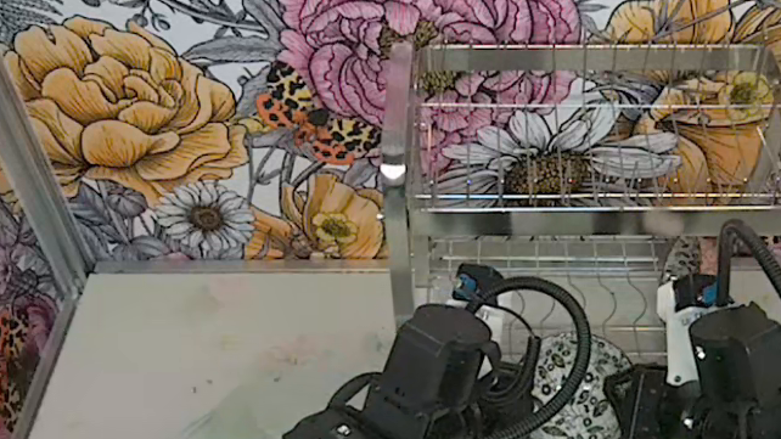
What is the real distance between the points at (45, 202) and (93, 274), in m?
0.12
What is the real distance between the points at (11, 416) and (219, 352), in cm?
25.4
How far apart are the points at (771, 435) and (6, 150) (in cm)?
91.3
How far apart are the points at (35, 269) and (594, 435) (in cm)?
75.8
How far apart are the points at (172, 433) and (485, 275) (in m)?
0.52
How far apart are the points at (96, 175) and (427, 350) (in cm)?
73.2
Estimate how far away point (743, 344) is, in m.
0.63
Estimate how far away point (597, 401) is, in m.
0.86
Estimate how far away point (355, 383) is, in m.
0.65
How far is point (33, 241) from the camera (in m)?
1.16
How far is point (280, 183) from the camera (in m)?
1.16
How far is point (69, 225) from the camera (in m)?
1.19
